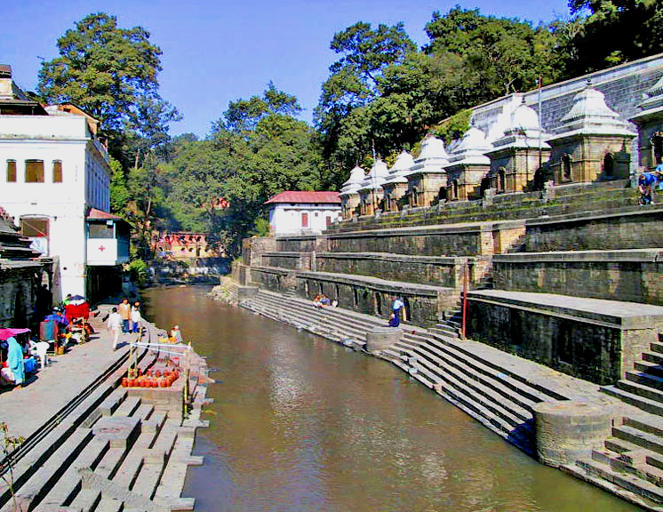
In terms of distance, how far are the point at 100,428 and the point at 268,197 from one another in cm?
4217

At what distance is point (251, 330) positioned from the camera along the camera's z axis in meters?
29.0

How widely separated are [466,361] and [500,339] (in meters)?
1.08

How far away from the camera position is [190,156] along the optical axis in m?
72.8

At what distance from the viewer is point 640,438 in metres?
9.98

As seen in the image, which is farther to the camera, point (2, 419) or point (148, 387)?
point (148, 387)

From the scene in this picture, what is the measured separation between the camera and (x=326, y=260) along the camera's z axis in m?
36.1

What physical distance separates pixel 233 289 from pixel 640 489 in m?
35.5

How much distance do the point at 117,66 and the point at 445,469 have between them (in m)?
43.1

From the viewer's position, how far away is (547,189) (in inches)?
878

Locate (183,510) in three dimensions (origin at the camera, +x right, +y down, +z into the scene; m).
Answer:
(-2.17, 3.74, 9.83)

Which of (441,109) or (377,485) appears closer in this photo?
(377,485)

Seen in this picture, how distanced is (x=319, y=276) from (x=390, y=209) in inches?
300

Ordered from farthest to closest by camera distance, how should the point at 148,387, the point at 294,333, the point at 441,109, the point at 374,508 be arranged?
the point at 441,109 > the point at 294,333 > the point at 148,387 > the point at 374,508

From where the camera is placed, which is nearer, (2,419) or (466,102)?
(2,419)

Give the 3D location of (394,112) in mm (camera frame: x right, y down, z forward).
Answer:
(4074, -9334, 43531)

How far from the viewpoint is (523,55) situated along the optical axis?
44031 mm

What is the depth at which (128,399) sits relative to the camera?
13375 millimetres

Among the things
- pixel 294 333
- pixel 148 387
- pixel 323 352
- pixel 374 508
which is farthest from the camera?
pixel 294 333

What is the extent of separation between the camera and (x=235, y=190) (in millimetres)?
51750

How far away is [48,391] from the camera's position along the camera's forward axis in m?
12.3

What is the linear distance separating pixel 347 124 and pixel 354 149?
5.98 feet

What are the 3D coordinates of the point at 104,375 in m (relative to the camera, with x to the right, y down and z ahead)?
(-4.82, 2.54, 14.22)
